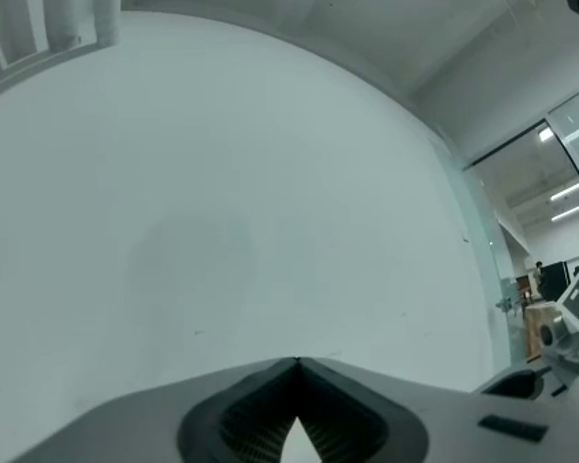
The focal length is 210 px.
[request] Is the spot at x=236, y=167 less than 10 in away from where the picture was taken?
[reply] no
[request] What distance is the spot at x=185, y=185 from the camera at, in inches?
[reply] Its depth is about 16.1 in.
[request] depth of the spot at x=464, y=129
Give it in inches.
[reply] Roughly 67.2 in.
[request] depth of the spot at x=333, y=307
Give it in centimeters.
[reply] Somewhere near 43.0 cm.
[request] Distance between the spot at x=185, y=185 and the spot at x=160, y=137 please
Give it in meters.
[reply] roughly 0.152 m
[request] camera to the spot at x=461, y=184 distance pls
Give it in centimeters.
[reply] 129.5 cm or so.
